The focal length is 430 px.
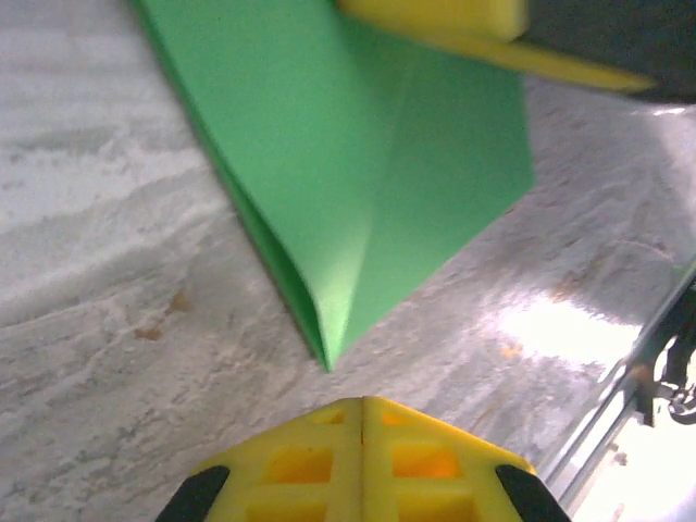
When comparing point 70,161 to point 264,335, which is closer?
point 70,161

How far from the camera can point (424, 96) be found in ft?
0.35

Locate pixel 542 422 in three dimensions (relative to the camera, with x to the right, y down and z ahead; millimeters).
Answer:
(88, 75, 196)

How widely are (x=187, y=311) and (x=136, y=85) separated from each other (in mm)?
41

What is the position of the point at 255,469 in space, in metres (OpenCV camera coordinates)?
(-0.015, 0.031, 0.064)

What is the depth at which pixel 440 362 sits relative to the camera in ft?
0.45

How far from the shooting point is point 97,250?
0.234ft

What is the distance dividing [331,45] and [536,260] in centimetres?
11.3

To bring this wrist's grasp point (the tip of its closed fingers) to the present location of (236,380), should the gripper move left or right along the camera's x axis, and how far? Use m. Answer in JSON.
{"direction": "left", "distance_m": 0.027}

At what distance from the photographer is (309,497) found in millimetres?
59

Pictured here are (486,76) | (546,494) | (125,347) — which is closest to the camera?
(546,494)

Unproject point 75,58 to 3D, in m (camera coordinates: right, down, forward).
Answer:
(-0.042, -0.031, 0.064)

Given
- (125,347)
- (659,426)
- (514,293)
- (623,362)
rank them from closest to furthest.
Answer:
(125,347) → (514,293) → (623,362) → (659,426)

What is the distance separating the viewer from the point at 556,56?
2.55 inches

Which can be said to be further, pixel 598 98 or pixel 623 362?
pixel 623 362

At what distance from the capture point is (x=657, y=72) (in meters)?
0.06

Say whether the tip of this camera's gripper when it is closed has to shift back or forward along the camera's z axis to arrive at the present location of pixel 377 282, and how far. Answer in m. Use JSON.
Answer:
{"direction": "forward", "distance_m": 0.020}

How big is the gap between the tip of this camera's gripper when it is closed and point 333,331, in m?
0.02

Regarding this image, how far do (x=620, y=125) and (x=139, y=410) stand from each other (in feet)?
0.66

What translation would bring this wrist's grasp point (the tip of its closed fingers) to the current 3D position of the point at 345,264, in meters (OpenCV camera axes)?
(-0.003, -0.034, 0.011)

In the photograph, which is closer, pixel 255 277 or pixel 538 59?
pixel 538 59

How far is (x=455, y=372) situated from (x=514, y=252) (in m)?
0.05

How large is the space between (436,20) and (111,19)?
0.168 feet

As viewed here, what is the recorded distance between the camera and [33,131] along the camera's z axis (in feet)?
0.20

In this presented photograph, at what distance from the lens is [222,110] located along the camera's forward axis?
0.08 m

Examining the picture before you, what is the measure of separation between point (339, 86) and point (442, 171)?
0.132ft

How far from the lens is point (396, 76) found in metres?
0.10
